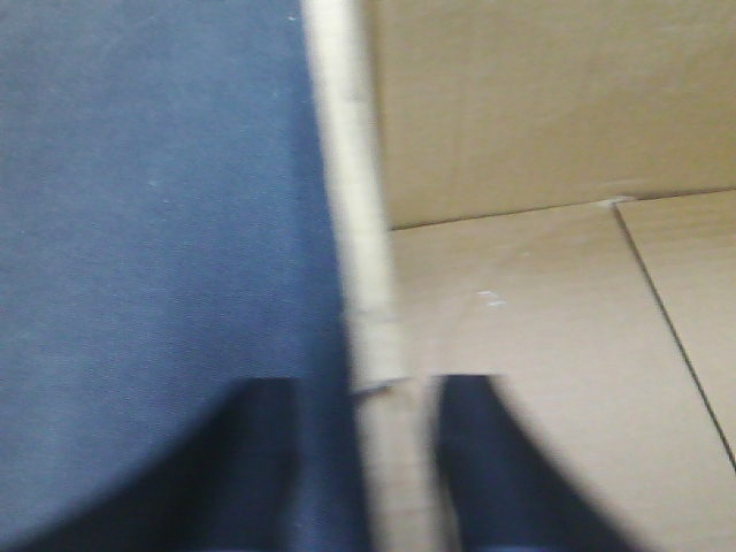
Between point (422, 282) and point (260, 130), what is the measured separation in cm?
17.3

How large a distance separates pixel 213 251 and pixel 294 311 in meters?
0.071

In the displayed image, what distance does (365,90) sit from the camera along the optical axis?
0.226m

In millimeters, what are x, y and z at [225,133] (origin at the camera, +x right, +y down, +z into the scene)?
(-92, -84, 406)

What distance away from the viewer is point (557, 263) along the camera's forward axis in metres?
0.325

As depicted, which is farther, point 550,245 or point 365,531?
point 550,245

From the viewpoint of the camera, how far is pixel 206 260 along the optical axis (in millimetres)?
355

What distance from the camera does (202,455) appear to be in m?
0.082

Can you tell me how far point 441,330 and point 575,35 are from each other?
15.0cm

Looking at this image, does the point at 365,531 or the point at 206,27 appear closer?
the point at 365,531

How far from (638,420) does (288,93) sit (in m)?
0.306

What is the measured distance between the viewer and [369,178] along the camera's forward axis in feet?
0.375

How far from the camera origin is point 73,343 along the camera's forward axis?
1.093 feet

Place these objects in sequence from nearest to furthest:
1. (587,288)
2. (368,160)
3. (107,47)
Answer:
1. (368,160)
2. (587,288)
3. (107,47)

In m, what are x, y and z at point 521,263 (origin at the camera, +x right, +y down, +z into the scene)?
(0.096, 0.007, 0.327)

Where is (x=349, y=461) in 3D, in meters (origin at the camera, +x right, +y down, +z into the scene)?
(-0.003, 0.096, 0.261)

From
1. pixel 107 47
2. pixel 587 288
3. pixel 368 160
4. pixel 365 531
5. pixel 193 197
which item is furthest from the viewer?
pixel 107 47

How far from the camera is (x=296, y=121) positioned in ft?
1.326

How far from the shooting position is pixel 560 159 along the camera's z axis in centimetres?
30.2

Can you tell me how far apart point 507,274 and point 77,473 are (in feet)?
0.827

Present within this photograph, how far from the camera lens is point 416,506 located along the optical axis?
7.47 inches

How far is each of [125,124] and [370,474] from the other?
30.5 centimetres

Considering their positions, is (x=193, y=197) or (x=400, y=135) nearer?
(x=400, y=135)
